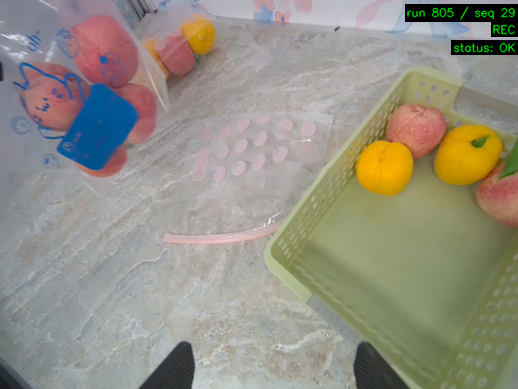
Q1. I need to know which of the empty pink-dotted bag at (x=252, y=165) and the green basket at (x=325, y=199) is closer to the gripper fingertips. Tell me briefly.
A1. The green basket is nearer.

